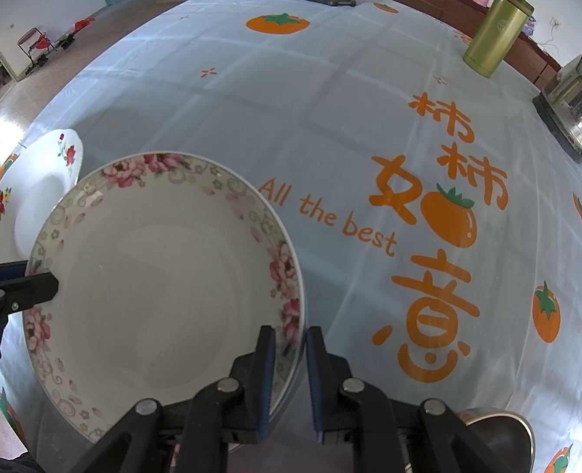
The pale blue plastic tablecloth near 295,114 or the point at 81,370, which one's closer?
Looking at the point at 81,370 and the pale blue plastic tablecloth near 295,114, the camera sits closer to the point at 81,370.
Give an estimate of the distance between the point at 382,155 and the pale blue plastic tablecloth near 295,114. (Unit: mm) A rough figure will do.
As the crow flies, the point at 382,155 to the pale blue plastic tablecloth near 295,114 is 81 mm.
Give me the range from the camera to the point at 409,162. (Unit: mm) A rough figure will do.
The depth of the point at 409,162 is 203 mm.
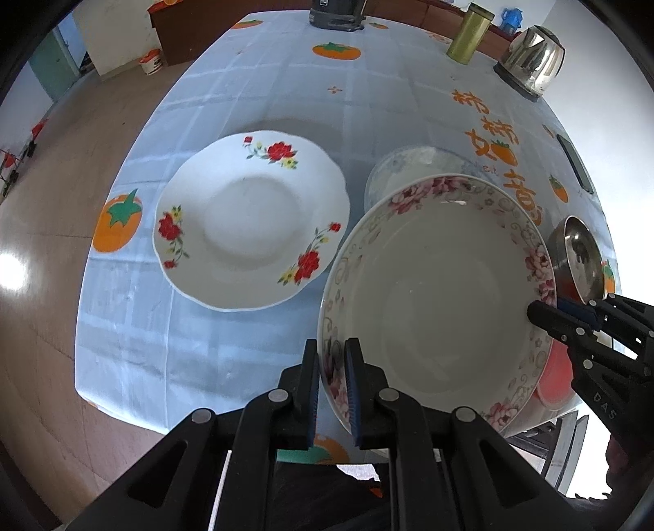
The point at 467,194 or the point at 153,169, which one's closer?
Looking at the point at 153,169 and the point at 467,194, the camera sits closer to the point at 467,194.
Give an estimate of the distance between the point at 372,220 and the pink-flowered bowl near 442,302. (Unit: mm) A rough figure will do.
As the crow flies, the point at 372,220 to the pink-flowered bowl near 442,302 is 72 mm.
Give me the range from the camera to the pink-flowered bowl near 442,302. (Unit: mm) A rough figure will do.
The depth of the pink-flowered bowl near 442,302 is 147 mm.
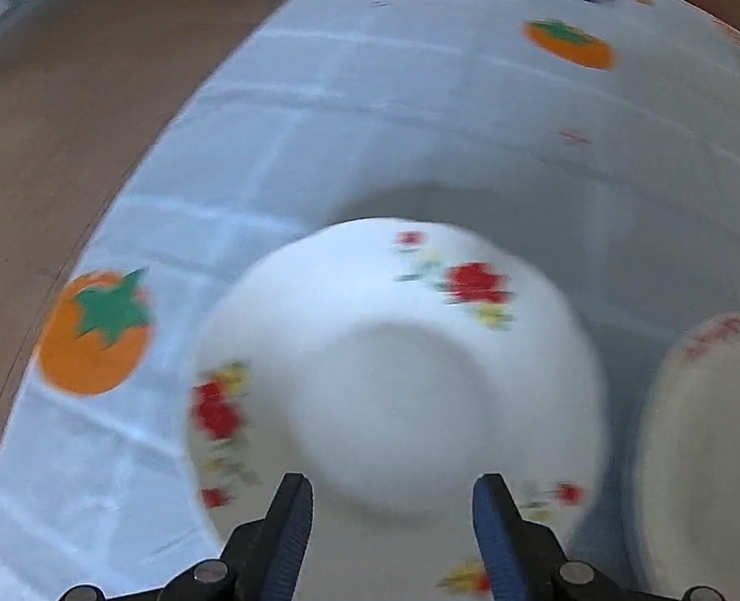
The point at 388,87 or the point at 167,474, which one's closer?
Looking at the point at 167,474 and the point at 388,87, the camera sits closer to the point at 167,474.
Give an estimate of the distance between the point at 561,468 and the pink-rim plate near 738,473. (Unit: mm) A rough figure will do.
As the crow flies, the point at 561,468 to the pink-rim plate near 738,473 is 122 mm.
Give me the range from the camera to the pink-rim plate near 738,473. (Unit: mm) A rough figure will do.
The depth of the pink-rim plate near 738,473 is 170 mm.
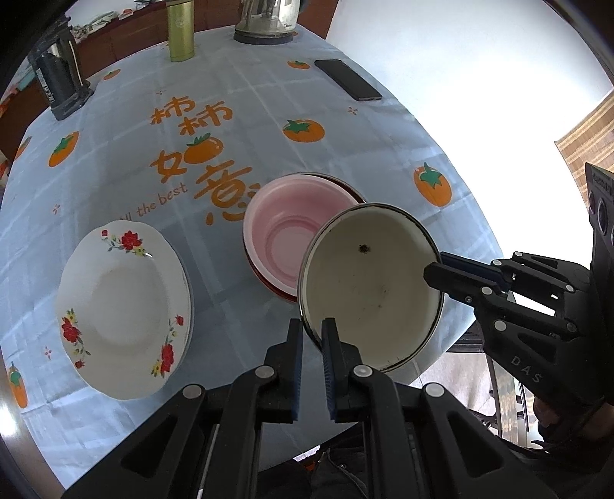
The point at 487,129 or the plate near 122,311, which one's closer?
Looking at the plate near 122,311 and the point at 487,129, the camera sits closer to the plate near 122,311.
Give an estimate of the distance between the plate near 122,311 and the bowl near 368,284. (Unit: mm) A rough figure will do.
As the crow flies, the plate near 122,311 to the bowl near 368,284 is 245 mm.
Give me the range from the camera to the point at 339,291. (Unit: mm) A rough figure will do.
The depth of the point at 339,291 is 171 mm.
